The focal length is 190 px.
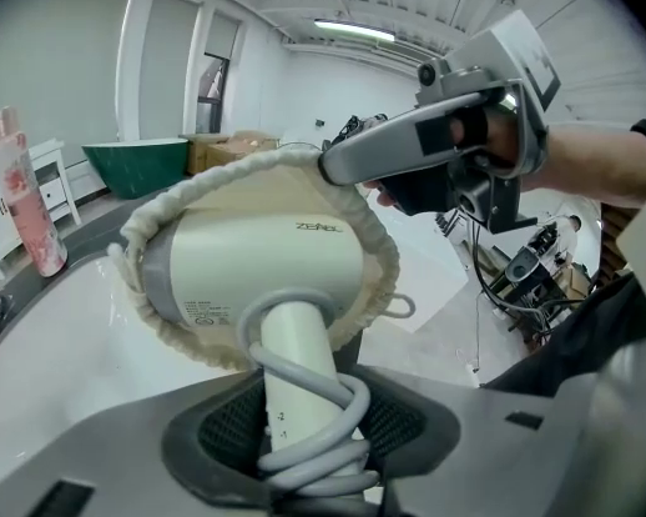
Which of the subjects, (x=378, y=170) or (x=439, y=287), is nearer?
(x=378, y=170)

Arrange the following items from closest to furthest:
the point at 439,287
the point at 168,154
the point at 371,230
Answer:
the point at 371,230 → the point at 439,287 → the point at 168,154

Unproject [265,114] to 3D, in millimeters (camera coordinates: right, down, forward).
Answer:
(-1131, -3039, 3337)

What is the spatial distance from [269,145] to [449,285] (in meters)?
2.60

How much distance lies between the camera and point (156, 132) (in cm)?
169.8

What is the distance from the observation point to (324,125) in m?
3.56

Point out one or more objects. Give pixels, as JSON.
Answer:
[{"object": "cream hair dryer", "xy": [269, 254]}]

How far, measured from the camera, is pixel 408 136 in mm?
92

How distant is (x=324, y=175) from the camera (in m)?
0.12

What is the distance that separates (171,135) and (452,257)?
11.518 feet

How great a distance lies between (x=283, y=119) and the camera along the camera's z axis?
364.9cm

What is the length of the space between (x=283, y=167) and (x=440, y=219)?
1968 millimetres

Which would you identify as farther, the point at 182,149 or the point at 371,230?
the point at 182,149

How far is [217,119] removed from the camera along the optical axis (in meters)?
2.70

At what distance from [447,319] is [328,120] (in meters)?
4.06

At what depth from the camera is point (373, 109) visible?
3194 mm

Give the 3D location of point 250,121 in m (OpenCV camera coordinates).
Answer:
(-1.349, -2.702, 3.111)

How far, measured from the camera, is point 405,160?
9.9cm
